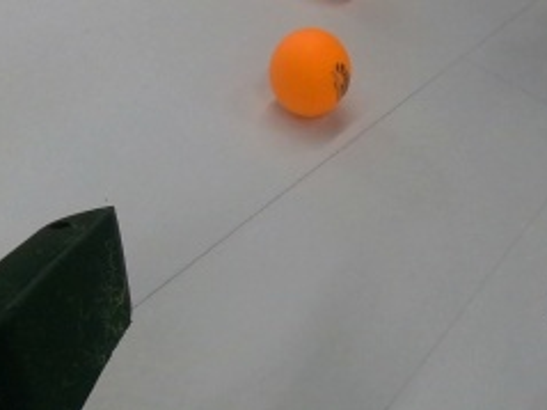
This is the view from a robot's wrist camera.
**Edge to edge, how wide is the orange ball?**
0.038 metres

